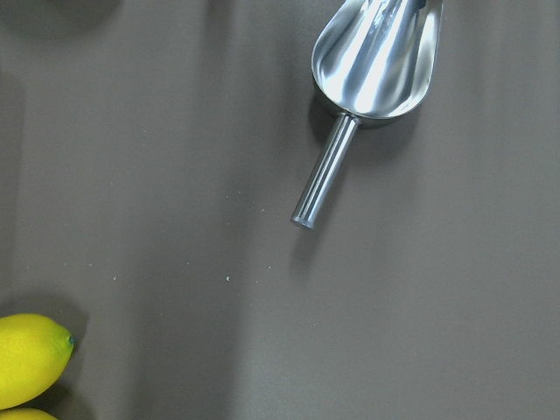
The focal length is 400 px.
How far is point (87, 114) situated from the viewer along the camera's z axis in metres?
0.364

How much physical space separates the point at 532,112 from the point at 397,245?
169 millimetres

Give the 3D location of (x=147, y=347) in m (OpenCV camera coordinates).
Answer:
(-0.114, 0.119, 0.345)

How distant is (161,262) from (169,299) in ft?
0.106

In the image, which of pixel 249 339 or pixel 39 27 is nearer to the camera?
pixel 249 339

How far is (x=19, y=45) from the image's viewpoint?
1.216 feet

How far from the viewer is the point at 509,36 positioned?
36.3 centimetres

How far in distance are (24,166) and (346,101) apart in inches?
11.37

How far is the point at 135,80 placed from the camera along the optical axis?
0.366 m

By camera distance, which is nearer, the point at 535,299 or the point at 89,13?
the point at 535,299

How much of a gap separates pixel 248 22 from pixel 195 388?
1.069ft

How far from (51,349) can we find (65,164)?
0.514ft

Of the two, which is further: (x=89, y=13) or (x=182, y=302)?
(x=89, y=13)

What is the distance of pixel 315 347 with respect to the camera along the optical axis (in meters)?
0.343

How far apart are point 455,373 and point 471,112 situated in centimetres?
22.6

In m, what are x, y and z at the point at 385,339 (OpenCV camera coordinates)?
(0.089, 0.111, 0.343)

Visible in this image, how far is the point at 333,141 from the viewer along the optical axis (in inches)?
12.16

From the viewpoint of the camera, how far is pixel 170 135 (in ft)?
1.184

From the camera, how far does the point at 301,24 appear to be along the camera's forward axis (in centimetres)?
36.8

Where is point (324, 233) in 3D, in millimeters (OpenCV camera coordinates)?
(37, 21, 351)

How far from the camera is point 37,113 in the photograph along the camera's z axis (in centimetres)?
36.5
